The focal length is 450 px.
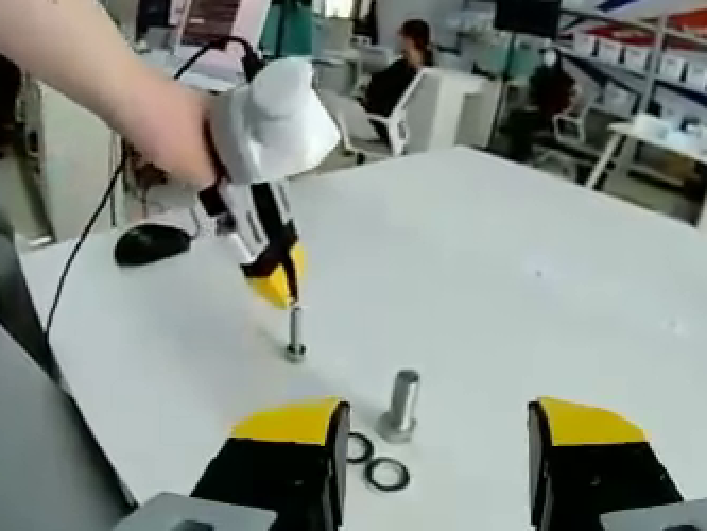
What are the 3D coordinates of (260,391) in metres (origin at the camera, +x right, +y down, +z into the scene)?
(-0.085, 0.114, 0.387)

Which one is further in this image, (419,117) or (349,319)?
(419,117)

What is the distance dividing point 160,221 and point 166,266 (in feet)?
0.41

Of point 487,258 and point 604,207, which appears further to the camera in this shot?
point 604,207

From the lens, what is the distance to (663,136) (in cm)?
234.3

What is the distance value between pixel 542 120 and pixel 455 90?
1.05 m

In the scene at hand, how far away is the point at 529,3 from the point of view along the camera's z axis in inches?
123.90

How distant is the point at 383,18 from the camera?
5.47 meters

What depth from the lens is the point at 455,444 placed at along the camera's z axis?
0.35 metres

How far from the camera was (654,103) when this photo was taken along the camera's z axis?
12.154 ft

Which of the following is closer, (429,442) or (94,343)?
(429,442)

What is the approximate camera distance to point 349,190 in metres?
0.84

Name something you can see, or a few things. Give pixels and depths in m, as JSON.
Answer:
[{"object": "threaded stud", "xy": [296, 330], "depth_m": 0.416}]

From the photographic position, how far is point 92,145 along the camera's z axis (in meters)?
1.72

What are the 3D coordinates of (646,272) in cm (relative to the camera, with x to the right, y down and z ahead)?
(50.0, 2.7, 65.6)

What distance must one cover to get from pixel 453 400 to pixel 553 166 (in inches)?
154.85

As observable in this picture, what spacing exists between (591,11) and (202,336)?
5.29 meters

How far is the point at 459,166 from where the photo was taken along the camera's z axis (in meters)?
1.07
